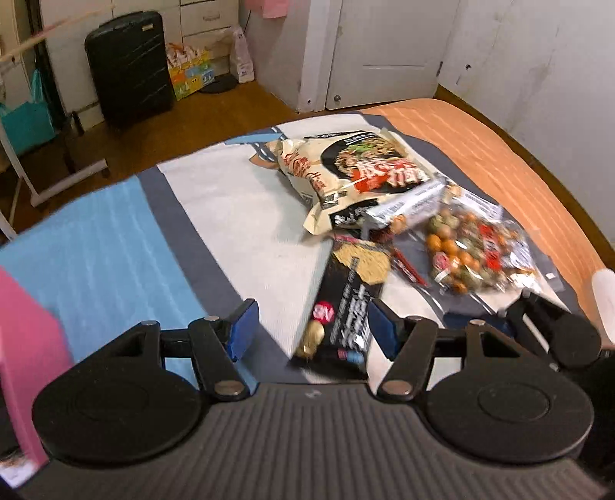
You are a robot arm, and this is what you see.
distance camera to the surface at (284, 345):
21.3 centimeters
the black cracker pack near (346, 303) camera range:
22.2 centimeters
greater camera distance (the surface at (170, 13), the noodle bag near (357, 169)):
the surface at (170, 13)
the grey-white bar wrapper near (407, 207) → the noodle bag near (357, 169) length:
5.9 centimeters
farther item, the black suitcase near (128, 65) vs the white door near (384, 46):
the white door
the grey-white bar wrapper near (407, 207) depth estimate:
25.1 centimeters
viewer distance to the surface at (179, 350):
8.6 centimeters
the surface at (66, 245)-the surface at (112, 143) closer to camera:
the surface at (66, 245)
